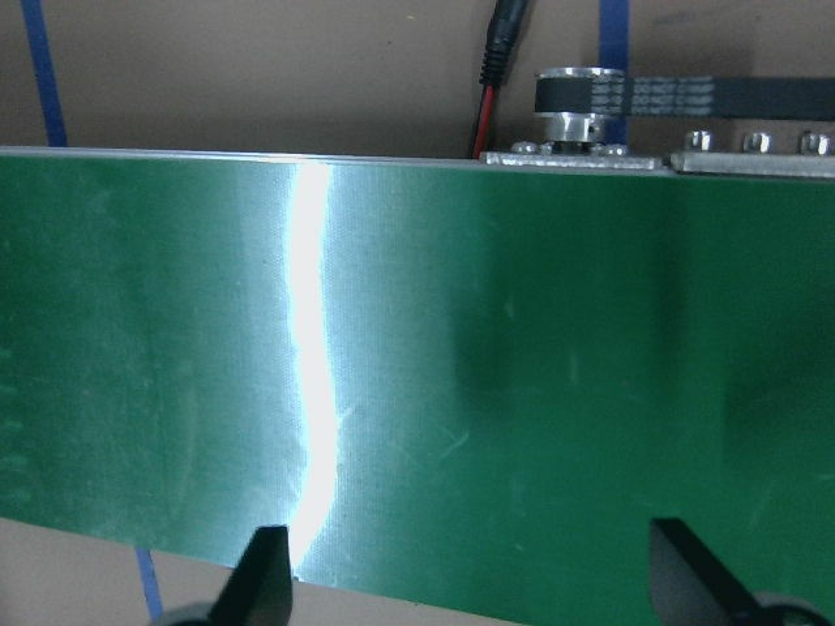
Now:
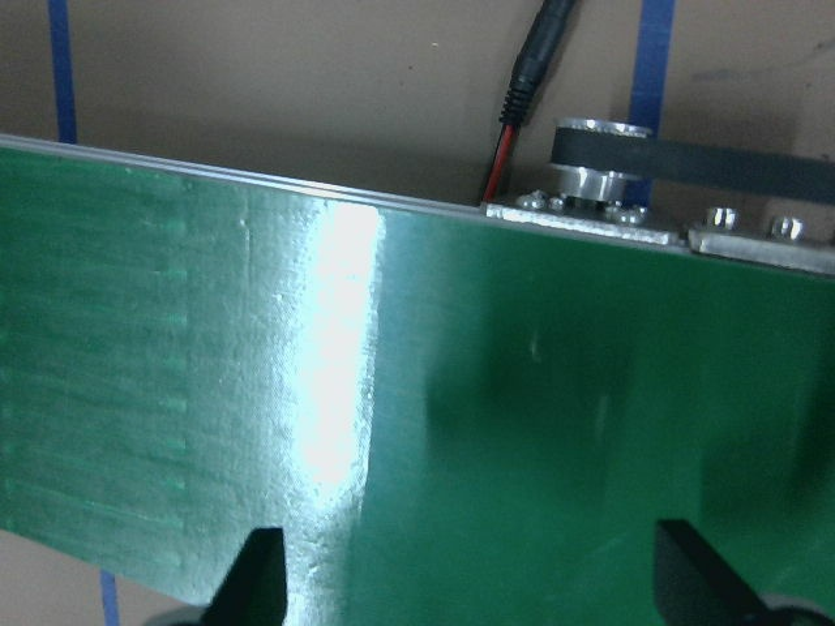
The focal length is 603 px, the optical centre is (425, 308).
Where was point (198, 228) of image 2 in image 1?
[215, 210]
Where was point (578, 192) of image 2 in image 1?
[564, 136]
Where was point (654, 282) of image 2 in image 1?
[645, 204]
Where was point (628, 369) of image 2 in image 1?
[629, 287]
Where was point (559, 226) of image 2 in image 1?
[554, 164]
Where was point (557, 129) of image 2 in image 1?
[538, 80]
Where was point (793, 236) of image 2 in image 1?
[763, 149]
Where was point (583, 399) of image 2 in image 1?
[592, 320]
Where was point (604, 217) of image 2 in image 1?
[592, 153]
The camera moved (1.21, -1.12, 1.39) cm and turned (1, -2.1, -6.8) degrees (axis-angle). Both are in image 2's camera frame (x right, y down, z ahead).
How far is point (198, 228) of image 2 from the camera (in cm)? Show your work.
Match in image 1: (215, 210)
Lens distortion: small
Without the rotation = (215, 210) rotated by (-1, 2.1, 6.8) degrees = (252, 199)
Disparity in x = 252 − 198 = 54 px
Pixels from centre = 252 − 425 = -173 px
Depth = (focal length × move right − pixels from centre × move ahead) / disparity = (603 × 1.21 − (-173) × 1.39) / 54 = (729.63 − (-240.47)) / 54 = 970.1 / 54 = 18.0 cm
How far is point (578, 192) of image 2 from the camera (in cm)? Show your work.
Match in image 1: (564, 136)
Lens distortion: small
Without the rotation = (564, 136) rotated by (-1, 2.1, 6.8) degrees = (606, 165)
Disparity in x = 606 − 578 = 28 px
Pixels from centre = 606 − 425 = 181 px
Depth = (focal length × move right − pixels from centre × move ahead) / disparity = (603 × 1.21 − 181 × 1.39) / 28 = (729.63 − 251.59) / 28 = 478.04 / 28 = 17.1 cm
